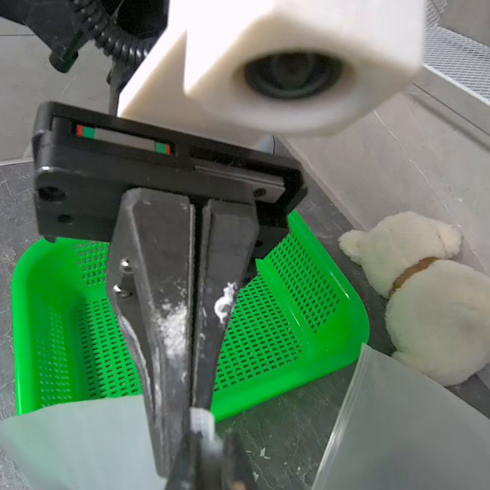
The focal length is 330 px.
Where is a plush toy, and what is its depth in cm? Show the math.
Position in the image: (448, 294)
Opposite edges: (409, 211), (485, 366)
Size in the image = √((485 − 409)² + (366 − 211)²) = 173 px
Physical size ≈ 21.6 cm
Distance = focal length × physical size ÷ size in the image = 330 × 21.6 ÷ 173 = 41.2 cm
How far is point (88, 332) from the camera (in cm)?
43.8
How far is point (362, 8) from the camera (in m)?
0.049
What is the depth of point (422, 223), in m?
0.483
